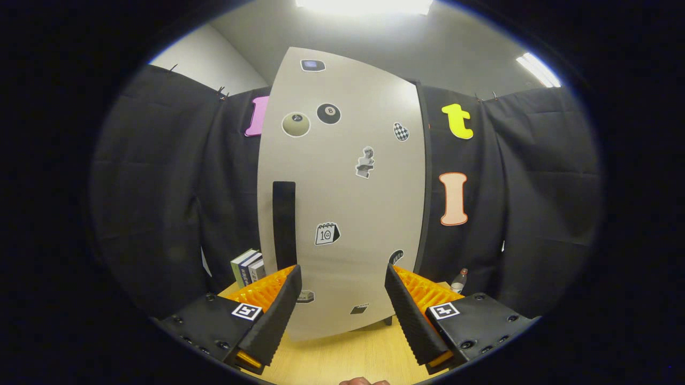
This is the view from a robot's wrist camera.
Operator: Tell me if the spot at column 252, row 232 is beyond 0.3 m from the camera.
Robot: yes
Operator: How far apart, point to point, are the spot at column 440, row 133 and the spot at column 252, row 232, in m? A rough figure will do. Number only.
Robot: 1.16
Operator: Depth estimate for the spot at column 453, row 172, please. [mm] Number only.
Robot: 811
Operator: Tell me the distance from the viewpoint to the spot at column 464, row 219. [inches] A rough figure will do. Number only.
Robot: 32
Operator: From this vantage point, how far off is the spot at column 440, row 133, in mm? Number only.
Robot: 816
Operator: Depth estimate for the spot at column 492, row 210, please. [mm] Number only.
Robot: 756
